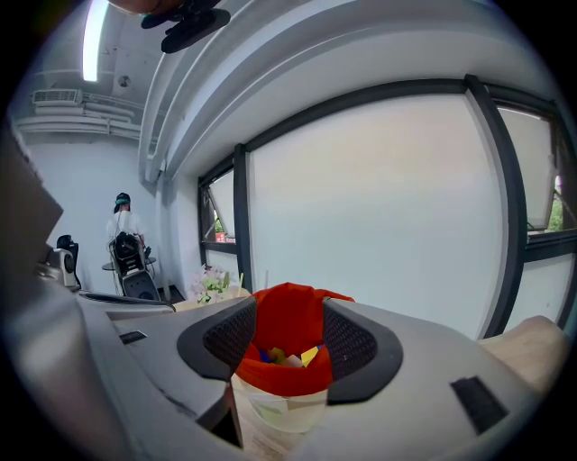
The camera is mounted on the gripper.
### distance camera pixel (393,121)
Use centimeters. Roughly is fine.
48 centimetres

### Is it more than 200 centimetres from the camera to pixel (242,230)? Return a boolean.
False

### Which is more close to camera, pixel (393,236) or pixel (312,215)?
Pixel (393,236)

